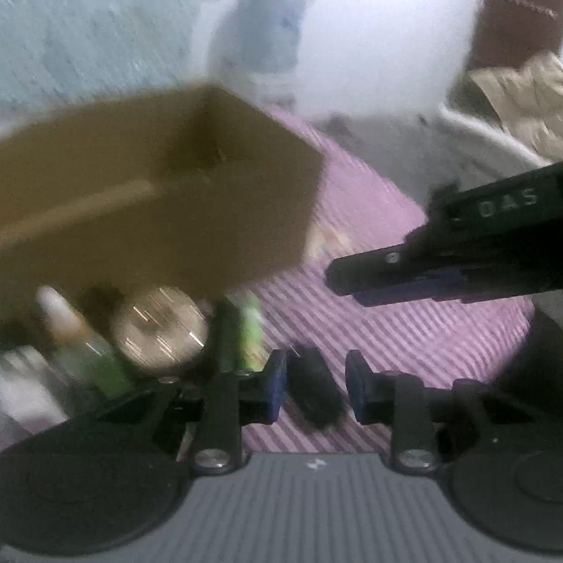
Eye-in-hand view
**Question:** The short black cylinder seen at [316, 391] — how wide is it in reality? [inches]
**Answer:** 1.4 inches.

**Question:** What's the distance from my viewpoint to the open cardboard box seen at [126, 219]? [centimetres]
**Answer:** 18.1 centimetres.

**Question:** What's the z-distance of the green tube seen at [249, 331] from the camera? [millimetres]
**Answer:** 248 millimetres.

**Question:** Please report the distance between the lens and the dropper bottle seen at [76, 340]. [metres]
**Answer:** 0.155 metres.

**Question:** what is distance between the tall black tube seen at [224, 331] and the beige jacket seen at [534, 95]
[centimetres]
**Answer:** 84.7 centimetres.

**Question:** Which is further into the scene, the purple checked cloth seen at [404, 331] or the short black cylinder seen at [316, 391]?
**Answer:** The purple checked cloth.

